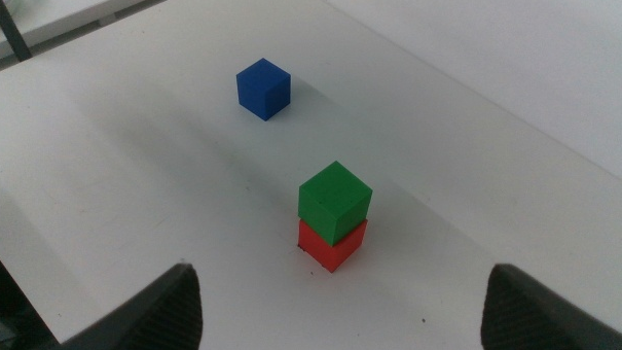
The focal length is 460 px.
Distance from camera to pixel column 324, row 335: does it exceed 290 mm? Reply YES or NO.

YES

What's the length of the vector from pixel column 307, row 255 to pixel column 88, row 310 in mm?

224

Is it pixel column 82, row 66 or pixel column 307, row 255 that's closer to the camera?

pixel column 307, row 255

